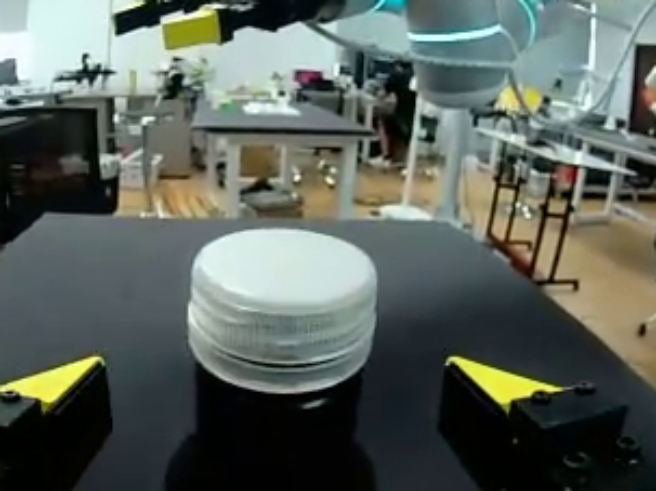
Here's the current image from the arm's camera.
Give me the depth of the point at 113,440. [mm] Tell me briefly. The distance from the camera to the point at 113,440 is 265 mm.
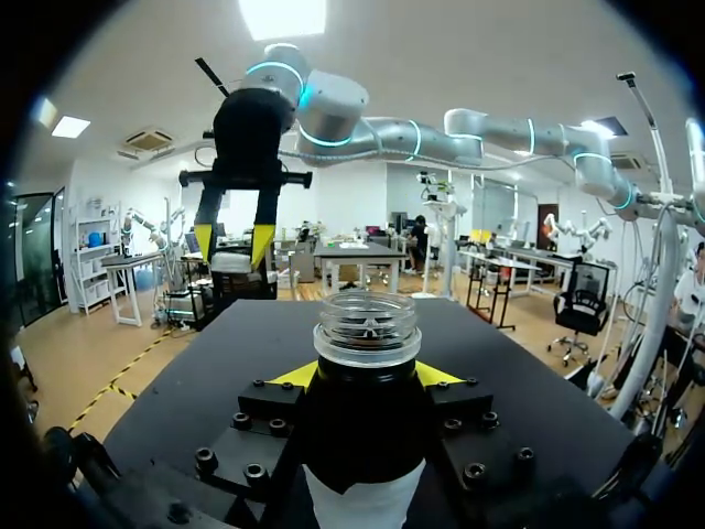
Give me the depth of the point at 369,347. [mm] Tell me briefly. The distance from the camera to the point at 369,347 is 93 mm.
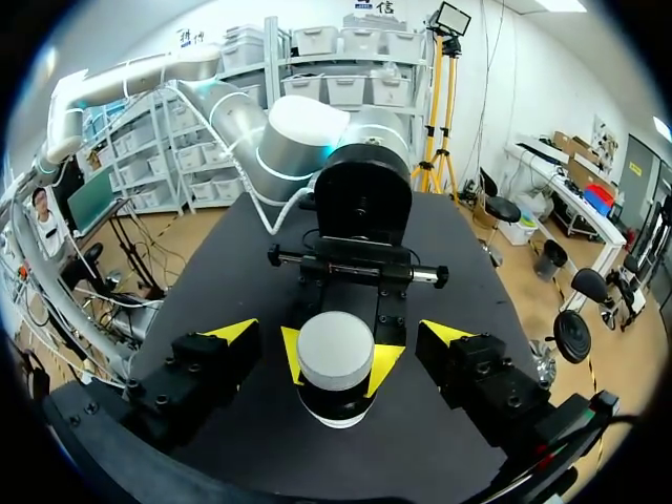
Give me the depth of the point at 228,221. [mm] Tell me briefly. The distance from the camera to the point at 228,221 is 545 mm.
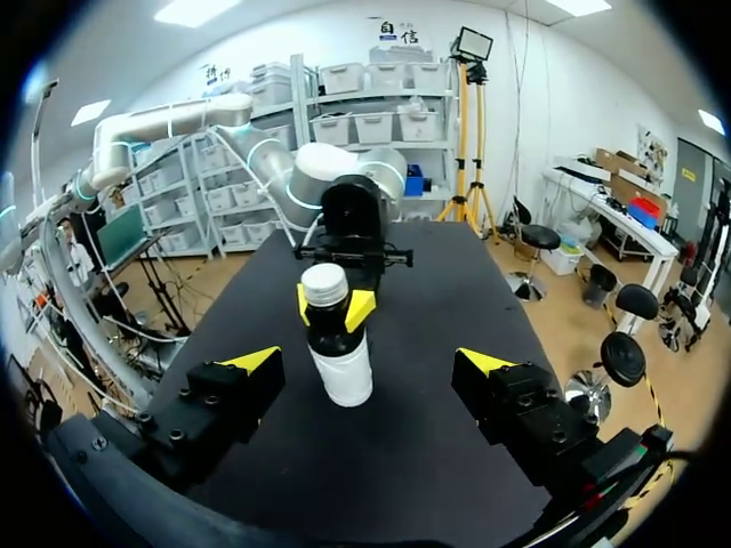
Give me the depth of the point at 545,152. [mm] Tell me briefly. The distance from the camera to the point at 545,152 is 1837 mm.
